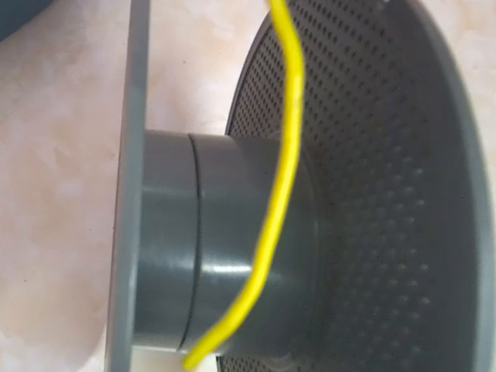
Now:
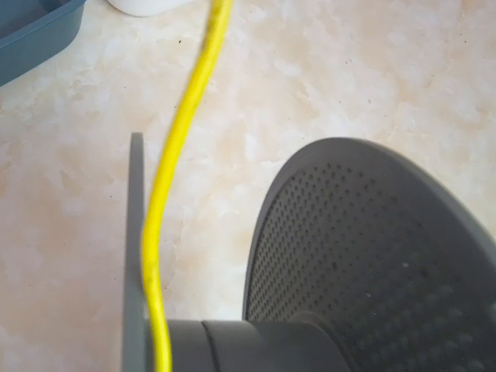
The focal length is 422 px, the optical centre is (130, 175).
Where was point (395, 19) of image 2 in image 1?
out of view
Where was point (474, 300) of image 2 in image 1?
on the gripper
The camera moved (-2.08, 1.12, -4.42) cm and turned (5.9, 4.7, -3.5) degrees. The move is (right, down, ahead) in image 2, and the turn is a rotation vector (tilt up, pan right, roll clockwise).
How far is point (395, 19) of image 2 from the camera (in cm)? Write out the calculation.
Match in image 1: out of view, so can't triangulate
Estimated depth ≈ 42.6 cm
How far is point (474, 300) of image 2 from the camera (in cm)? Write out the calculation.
Match in image 1: it moves with the camera, so can't triangulate
Estimated depth ≈ 7.9 cm
